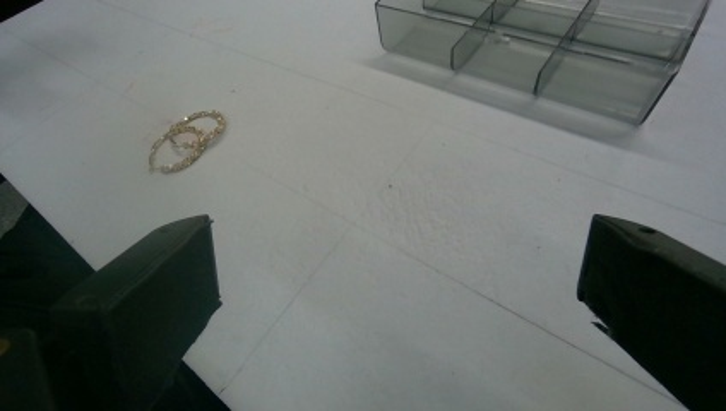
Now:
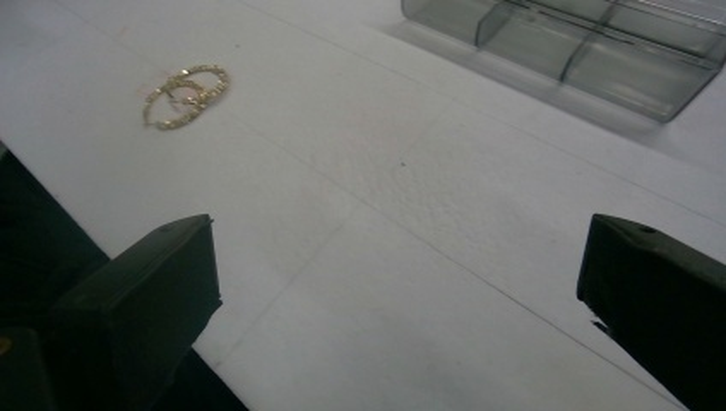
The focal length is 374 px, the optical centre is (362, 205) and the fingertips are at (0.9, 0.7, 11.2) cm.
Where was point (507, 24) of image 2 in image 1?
[481, 48]
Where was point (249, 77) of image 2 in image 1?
[244, 118]
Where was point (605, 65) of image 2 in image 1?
[576, 77]
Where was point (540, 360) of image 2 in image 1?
[533, 365]
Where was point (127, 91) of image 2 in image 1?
[133, 140]
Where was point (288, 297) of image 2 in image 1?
[287, 320]
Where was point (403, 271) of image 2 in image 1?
[394, 287]
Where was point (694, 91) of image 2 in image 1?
[659, 92]
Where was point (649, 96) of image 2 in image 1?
[621, 101]
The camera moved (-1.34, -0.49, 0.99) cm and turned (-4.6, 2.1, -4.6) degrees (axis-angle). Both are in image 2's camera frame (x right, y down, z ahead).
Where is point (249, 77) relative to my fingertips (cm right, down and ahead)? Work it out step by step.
In image 1: (244, 118)
Lens distortion: small
Without the rotation = (244, 118) rotated by (4.6, -2.1, 4.6) degrees = (235, 74)
Shift in x = 235 - 249 = -14 px
Pixels from centre = 235 - 362 = -127 px
Depth = (focal length · move right - pixels from centre · move ahead) / shift = (374 · (-1.34) - (-127) · 0.99) / (-14) = (-501.16 - (-125.73)) / (-14) = -375.43 / (-14) = 26.8 cm
Right of the camera = (x - centre x) · depth / focal length = (249 - 362) · 26.8 / 374 = -8.1 cm
Down from the camera = (y - centre y) · depth / focal length = (77 - 205) · 26.8 / 374 = -9.2 cm
From the fingertips = (right, down, depth) - fingertips = (-8.1, -9.2, 26.8) - (0.9, 0.7, 11.2) = (-9.0, -9.9, 15.6) cm
If I closed now, would that point be between the fingertips? no
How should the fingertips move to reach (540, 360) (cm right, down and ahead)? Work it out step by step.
In image 1: (533, 365)
Lens distortion: small
Without the rotation = (533, 365) rotated by (4.6, -2.1, 4.6) degrees = (500, 340)
Shift in x = 500 - 540 = -40 px
Pixels from centre = 500 - 362 = 138 px
Depth = (focal length · move right - pixels from centre · move ahead) / shift = (374 · (-1.34) - 138 · 0.99) / (-40) = (-501.16 - 136.62) / (-40) = -637.78 / (-40) = 15.9 cm
Right of the camera = (x - centre x) · depth / focal length = (540 - 362) · 15.9 / 374 = 7.6 cm
Down from the camera = (y - centre y) · depth / focal length = (360 - 205) · 15.9 / 374 = 6.6 cm
From the fingertips = (right, down, depth) - fingertips = (7.6, 6.6, 15.9) - (0.9, 0.7, 11.2) = (6.7, 5.9, 4.7) cm
If I closed now, would that point be between the fingertips? no
